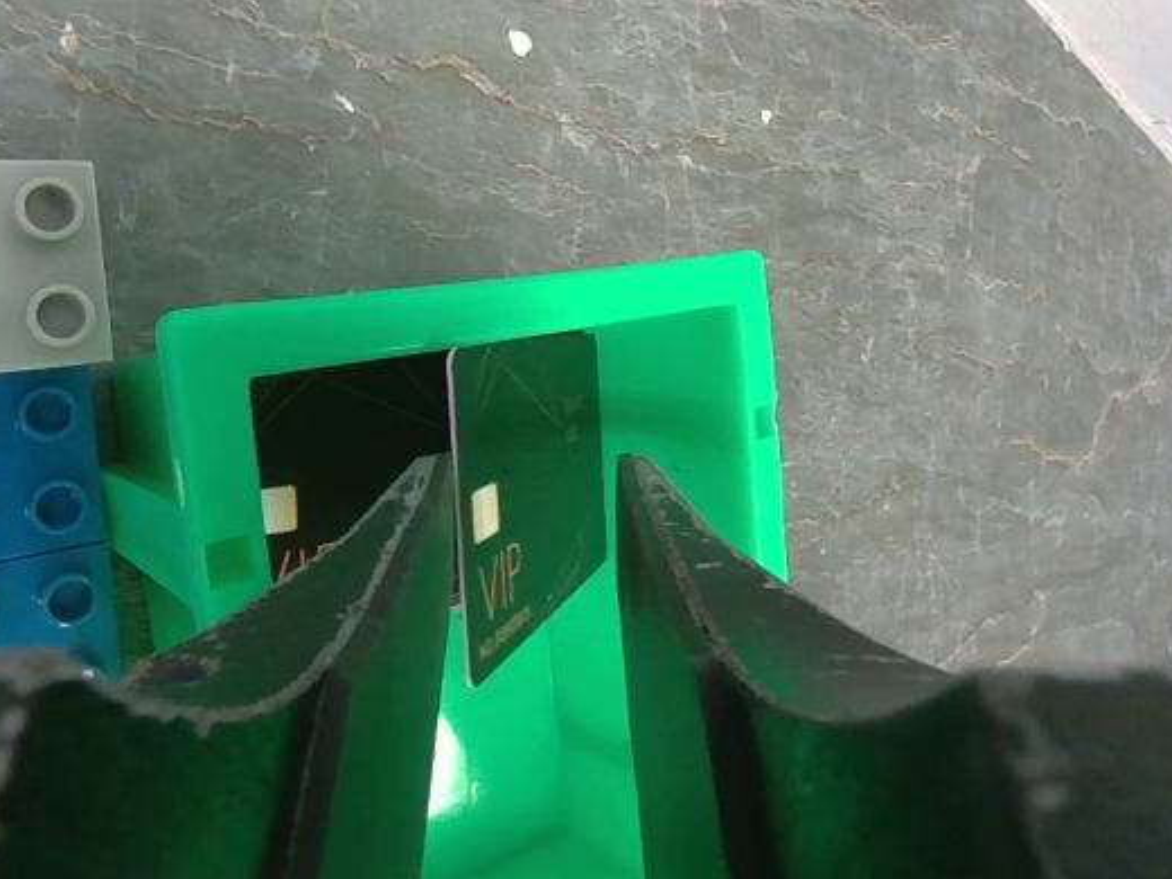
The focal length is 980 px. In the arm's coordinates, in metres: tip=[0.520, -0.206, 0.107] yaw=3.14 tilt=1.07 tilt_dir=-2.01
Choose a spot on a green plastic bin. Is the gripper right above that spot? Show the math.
Green plastic bin: at (535, 798)
Going straight down, the gripper lands at: (291, 456)
Offset right in the picture ≈ 0.069 m
Offset up in the picture ≈ -0.095 m
Picture right, in the arm's axes = (cos(yaw), sin(yaw)) = (cos(3.14), sin(3.14)) = (-1.000, 0.002)
Picture up, in the arm's axes = (-sin(yaw), cos(yaw)) = (-0.002, -1.000)
Move = offset right × picture right + offset up × picture up = 0.069 × (-1.000, 0.002) + (-0.095) × (-0.002, -1.000) = (-0.069, 0.095) m
Goal = tip + move = (0.520, -0.206) + (-0.069, 0.095) = (0.451, -0.111) m
Distance to move = √((-0.069)² + 0.095²) = 0.117 m
Lined up (within 0.02 m)? 0.117 ≥ 0.02, so no
